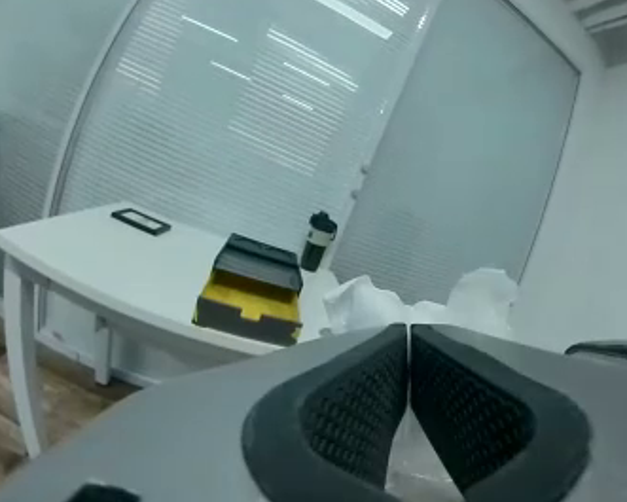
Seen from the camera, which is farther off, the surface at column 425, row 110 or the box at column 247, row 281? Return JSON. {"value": "surface at column 425, row 110"}
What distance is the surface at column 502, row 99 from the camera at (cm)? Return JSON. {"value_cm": 103.3}
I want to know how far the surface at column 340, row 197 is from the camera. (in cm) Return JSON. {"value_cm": 108.5}
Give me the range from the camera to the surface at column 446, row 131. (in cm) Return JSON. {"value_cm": 105.5}
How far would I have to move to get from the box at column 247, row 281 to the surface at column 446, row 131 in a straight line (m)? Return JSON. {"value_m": 0.986}
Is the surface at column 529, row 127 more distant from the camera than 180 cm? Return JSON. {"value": false}
